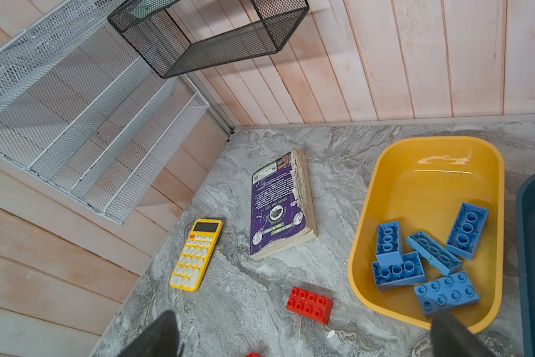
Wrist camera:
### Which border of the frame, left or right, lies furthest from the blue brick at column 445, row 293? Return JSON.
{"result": "left"}

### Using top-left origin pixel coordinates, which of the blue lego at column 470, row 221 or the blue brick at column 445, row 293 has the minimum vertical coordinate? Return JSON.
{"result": "the blue lego"}

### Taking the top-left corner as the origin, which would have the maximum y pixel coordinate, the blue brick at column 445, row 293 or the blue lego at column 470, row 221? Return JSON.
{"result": "the blue brick"}

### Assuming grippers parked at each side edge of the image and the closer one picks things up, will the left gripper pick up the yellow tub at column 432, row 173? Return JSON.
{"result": "no"}

